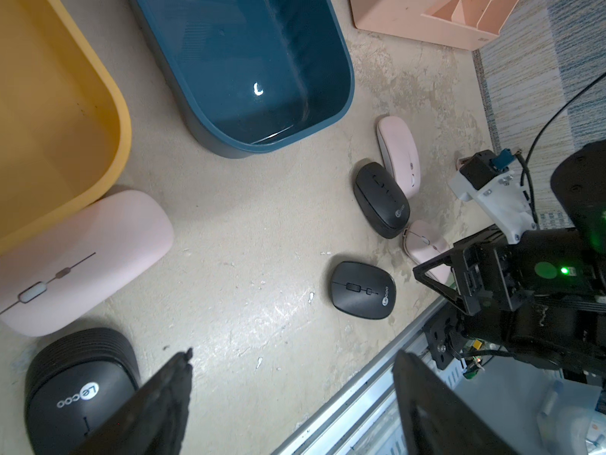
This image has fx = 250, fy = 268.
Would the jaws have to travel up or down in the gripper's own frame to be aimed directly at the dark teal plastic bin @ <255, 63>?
up
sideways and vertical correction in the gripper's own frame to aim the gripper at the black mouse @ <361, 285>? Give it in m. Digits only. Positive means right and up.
0.071, -0.105
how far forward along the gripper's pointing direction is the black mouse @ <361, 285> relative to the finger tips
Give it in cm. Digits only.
16.7
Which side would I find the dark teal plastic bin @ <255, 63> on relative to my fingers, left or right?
left
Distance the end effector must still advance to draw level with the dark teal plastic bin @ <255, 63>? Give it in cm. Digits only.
23.9
